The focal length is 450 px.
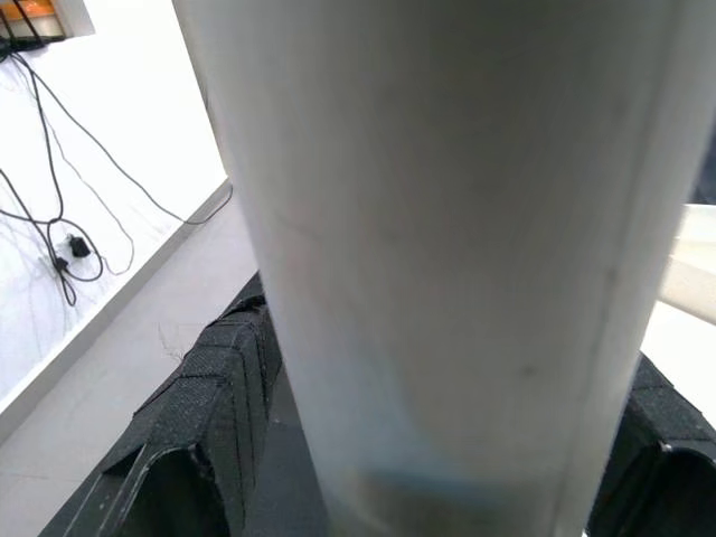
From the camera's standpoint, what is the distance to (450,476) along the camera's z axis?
0.061 m

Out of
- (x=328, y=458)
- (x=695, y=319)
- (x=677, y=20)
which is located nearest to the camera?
(x=677, y=20)

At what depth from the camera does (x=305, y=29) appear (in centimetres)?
4.5

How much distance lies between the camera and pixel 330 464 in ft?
0.219

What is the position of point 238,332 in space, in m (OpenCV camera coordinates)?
(-0.020, 0.012, 0.078)

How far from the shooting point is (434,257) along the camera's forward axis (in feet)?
0.170

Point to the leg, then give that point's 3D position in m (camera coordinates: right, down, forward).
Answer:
(446, 256), at (0.010, -0.001, 0.052)

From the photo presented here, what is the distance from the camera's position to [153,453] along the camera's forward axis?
59 millimetres

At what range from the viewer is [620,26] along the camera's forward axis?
0.045 m

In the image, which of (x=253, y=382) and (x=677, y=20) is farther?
(x=253, y=382)

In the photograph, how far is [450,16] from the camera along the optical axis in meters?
0.044

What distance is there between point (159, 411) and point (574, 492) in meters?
0.061

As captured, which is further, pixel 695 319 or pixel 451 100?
pixel 695 319

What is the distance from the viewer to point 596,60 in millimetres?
46

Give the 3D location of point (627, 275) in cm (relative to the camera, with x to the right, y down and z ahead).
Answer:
(3.2, 0.2, 5.4)

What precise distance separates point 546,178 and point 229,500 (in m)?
0.061

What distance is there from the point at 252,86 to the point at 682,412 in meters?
0.072
